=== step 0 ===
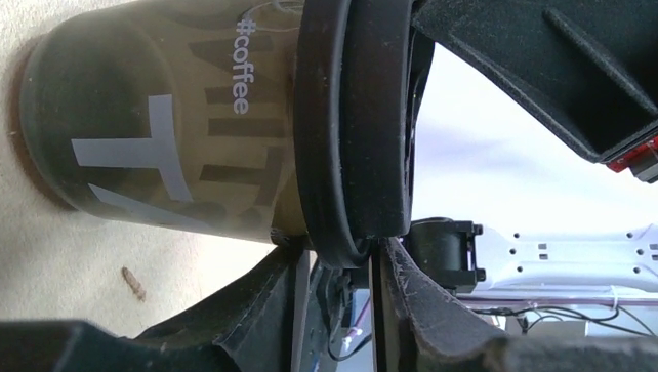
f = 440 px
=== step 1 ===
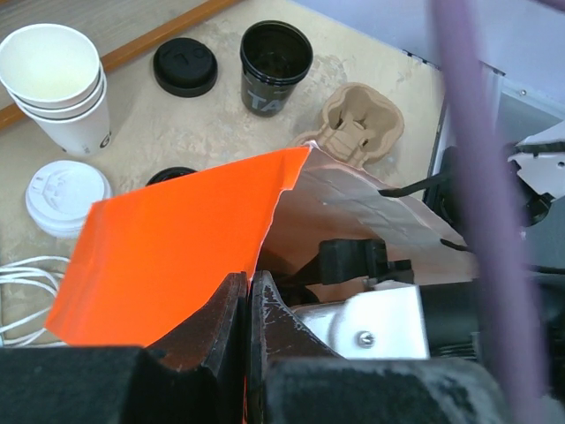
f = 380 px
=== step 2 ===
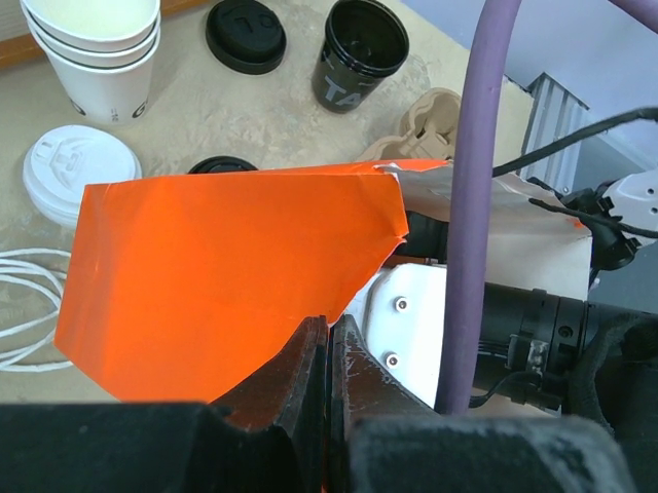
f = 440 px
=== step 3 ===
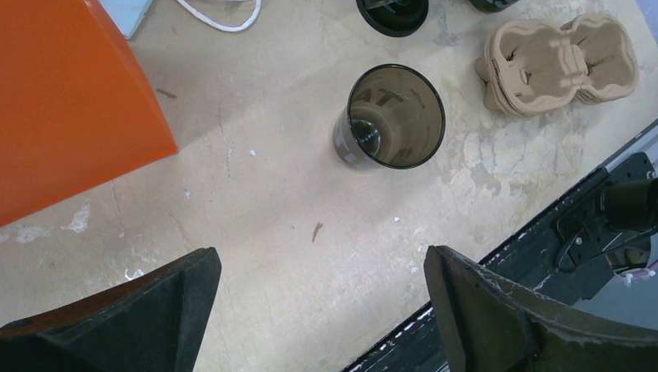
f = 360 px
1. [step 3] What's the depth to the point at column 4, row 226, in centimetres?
Looking through the camera, the point at column 4, row 226 is about 29.2 cm away.
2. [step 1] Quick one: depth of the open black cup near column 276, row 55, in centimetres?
Judging by eye, the open black cup near column 276, row 55 is 49.9 cm from the camera.
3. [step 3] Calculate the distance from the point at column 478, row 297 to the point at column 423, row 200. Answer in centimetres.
A straight line from the point at column 478, row 297 to the point at column 423, row 200 would be 29.8 cm long.
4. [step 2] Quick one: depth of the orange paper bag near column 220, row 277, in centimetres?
Relative to the camera, the orange paper bag near column 220, row 277 sits at a depth of 19.1 cm.
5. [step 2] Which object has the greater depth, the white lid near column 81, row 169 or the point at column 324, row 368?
Seen from the camera, of the white lid near column 81, row 169 and the point at column 324, row 368 the further one is the white lid near column 81, row 169.
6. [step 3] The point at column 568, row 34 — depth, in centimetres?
The range from the camera to the point at column 568, row 34 is 40.5 cm.
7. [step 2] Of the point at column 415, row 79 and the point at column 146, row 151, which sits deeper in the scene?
Looking at the point at column 415, row 79 and the point at column 146, row 151, the one further back is the point at column 415, row 79.
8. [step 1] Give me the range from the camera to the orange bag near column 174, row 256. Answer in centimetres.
The orange bag near column 174, row 256 has a depth from the camera of 19.2 cm.
